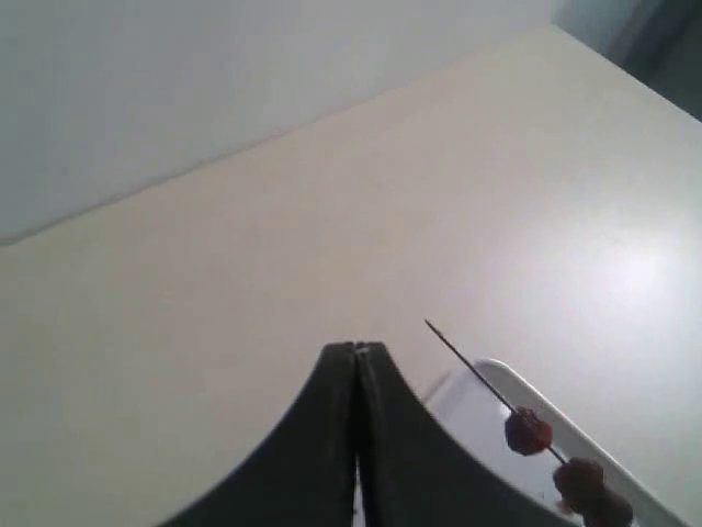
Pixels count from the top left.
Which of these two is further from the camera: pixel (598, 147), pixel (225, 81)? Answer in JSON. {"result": "pixel (598, 147)"}
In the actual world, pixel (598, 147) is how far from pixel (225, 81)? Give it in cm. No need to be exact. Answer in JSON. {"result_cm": 48}
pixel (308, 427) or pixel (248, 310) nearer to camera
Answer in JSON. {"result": "pixel (308, 427)"}
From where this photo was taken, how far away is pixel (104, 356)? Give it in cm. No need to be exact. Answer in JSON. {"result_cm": 34}
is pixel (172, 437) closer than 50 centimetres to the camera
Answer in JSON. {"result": true}
